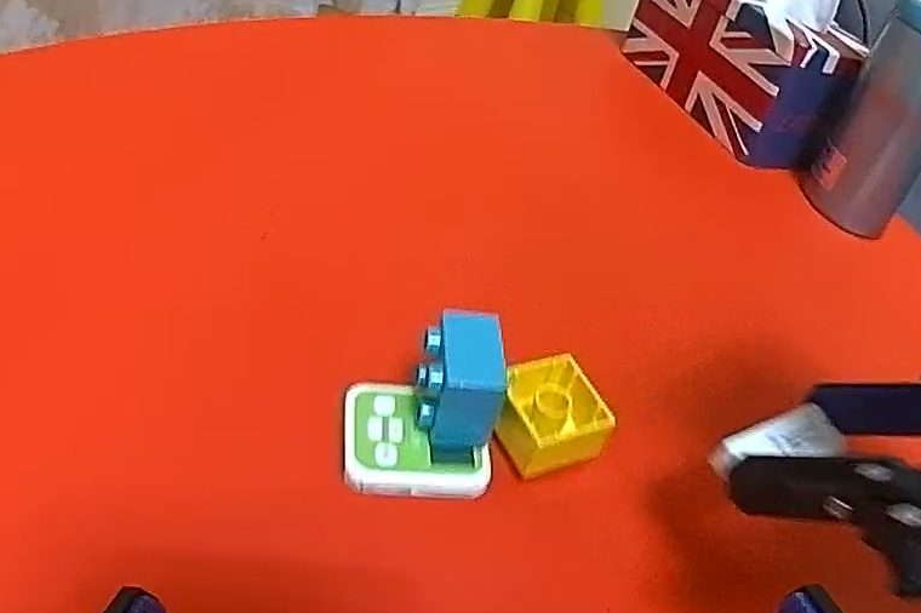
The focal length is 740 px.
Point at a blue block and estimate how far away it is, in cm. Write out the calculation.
Pixel: (464, 378)
Endpoints: (462, 311), (462, 460)
Apparent span = 460 - 311 = 149 px
Real span ≈ 4.9 cm
Distance = focal length * real span / apparent span = 740 * 4.9 / 149 = 24.3 cm
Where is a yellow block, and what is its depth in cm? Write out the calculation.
Pixel: (559, 411)
Endpoints: (535, 359), (568, 467)
Apparent span = sqrt((568 - 535)^2 + (467 - 359)^2) = 113 px
Real span ≈ 3.9 cm
Distance = focal length * real span / apparent span = 740 * 3.9 / 113 = 25.5 cm
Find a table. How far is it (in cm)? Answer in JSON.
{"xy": [99, 299], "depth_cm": 26.0}
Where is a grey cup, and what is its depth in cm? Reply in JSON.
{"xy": [901, 132], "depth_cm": 37.7}
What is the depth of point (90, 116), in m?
0.338
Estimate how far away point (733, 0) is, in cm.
41.9
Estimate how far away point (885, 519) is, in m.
0.156
